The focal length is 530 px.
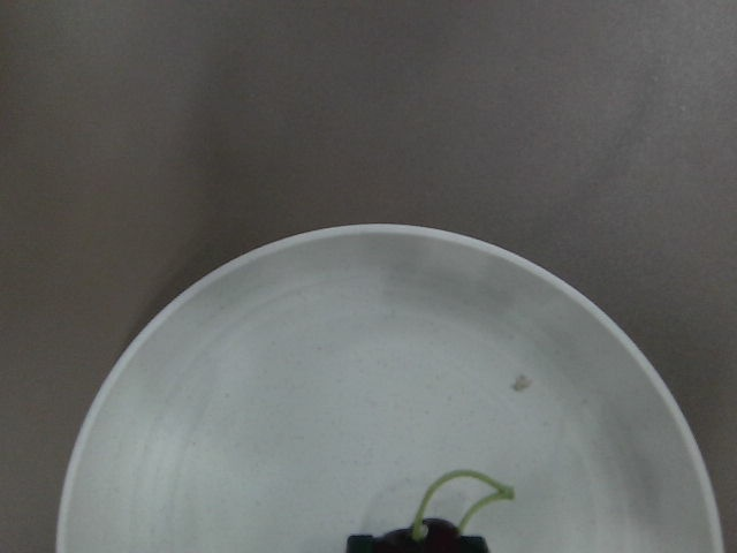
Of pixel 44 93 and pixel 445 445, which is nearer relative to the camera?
pixel 445 445

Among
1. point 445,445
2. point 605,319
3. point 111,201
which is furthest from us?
point 111,201

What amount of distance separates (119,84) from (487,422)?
7.61 inches

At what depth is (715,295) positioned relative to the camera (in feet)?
0.606

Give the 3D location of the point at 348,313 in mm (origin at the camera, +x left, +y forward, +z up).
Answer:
(8, 190, -14)

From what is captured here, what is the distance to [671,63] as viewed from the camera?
195 mm

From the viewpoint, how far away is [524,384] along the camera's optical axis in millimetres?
184

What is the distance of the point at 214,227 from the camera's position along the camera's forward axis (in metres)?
0.205

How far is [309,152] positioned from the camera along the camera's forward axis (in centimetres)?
20.4

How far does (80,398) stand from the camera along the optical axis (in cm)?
20.3

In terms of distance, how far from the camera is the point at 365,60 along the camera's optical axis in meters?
0.206

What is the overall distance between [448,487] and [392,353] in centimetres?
5.0

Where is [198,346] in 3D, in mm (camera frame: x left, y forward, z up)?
(59, 183, -25)

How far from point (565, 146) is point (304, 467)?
150 mm

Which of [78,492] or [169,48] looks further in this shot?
[169,48]

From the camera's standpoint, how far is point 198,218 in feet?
0.675

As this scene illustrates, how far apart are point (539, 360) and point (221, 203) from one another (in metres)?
0.130

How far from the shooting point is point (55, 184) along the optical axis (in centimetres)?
21.2

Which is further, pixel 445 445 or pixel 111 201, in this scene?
pixel 111 201

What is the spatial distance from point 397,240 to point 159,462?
11.3cm

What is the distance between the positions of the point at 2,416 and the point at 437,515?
16.9cm

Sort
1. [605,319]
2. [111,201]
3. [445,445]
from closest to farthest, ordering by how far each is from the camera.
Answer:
[605,319]
[445,445]
[111,201]

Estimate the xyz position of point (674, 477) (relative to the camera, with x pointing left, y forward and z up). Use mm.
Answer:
(-92, 161, -61)
